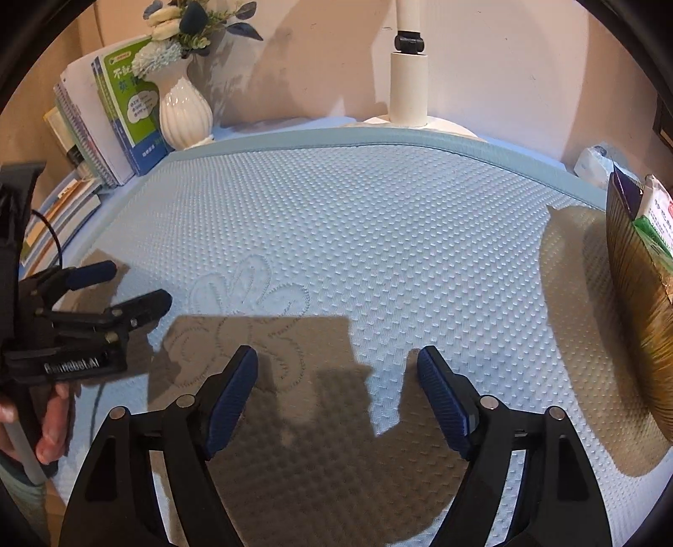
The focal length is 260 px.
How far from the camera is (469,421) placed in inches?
2.49

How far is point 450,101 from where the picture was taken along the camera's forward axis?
27.7 cm

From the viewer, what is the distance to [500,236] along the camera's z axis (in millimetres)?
159

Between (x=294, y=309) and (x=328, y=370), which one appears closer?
(x=328, y=370)

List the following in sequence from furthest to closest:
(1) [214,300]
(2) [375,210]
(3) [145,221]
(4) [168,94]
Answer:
(4) [168,94], (3) [145,221], (2) [375,210], (1) [214,300]

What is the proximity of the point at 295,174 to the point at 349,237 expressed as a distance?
0.336 feet

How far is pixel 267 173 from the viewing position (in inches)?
9.25

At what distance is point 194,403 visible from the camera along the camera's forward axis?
2.75 inches

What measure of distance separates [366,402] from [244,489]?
73 millimetres

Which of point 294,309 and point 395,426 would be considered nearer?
point 395,426

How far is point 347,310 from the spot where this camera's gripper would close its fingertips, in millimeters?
24

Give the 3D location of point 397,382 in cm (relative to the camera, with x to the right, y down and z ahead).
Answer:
(3.0, 4.7, 11.2)

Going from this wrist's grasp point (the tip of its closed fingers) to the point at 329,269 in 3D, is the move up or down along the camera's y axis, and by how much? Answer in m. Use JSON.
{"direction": "up", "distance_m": 0.044}

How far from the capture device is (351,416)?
10.5cm

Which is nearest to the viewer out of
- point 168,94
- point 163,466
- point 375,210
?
point 163,466

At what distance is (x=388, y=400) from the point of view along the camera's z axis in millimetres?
107

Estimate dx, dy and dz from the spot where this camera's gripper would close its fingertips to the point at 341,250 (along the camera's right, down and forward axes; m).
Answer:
(0.004, -0.056, 0.035)

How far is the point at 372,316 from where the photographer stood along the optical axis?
13.4 cm

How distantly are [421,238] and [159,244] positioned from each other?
0.215 metres

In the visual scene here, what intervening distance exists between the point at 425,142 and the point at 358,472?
0.267 metres

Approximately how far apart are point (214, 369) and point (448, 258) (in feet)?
0.499

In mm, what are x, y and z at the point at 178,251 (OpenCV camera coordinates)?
(-125, -24, 181)

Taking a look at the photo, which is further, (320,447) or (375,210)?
(375,210)

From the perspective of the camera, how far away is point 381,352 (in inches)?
4.79

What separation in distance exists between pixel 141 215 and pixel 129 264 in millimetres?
83

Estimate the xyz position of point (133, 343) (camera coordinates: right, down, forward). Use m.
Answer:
(-0.137, 0.043, 0.135)

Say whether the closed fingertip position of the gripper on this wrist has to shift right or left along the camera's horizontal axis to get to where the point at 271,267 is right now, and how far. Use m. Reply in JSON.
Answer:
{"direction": "left", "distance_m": 0.040}
